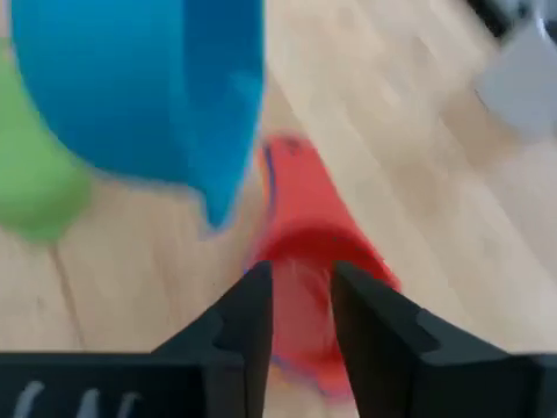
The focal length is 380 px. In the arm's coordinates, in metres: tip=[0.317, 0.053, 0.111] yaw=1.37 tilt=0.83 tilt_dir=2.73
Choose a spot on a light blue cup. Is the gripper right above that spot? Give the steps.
Light blue cup: pixel (118, 41)
Going straight down, the gripper lands at: (235, 329)
Offset right in the picture ≈ -0.048 m
Offset up in the picture ≈ 0.020 m
Picture right, in the arm's axes = (cos(yaw), sin(yaw)) = (cos(1.37), sin(1.37)) = (0.199, 0.980)
Picture up, in the arm's axes = (-sin(yaw), cos(yaw)) = (-0.980, 0.199)
Move = offset right × picture right + offset up × picture up = -0.048 × (0.199, 0.980) + 0.020 × (-0.980, 0.199) = (-0.029, -0.043) m
Target = tip + move = (0.317, 0.053) + (-0.029, -0.043) = (0.288, 0.010) m
Distance to move = √((-0.029)² + (-0.043)²) = 0.052 m
Lined up (within 0.02 m)? 0.052 ≥ 0.02, so no
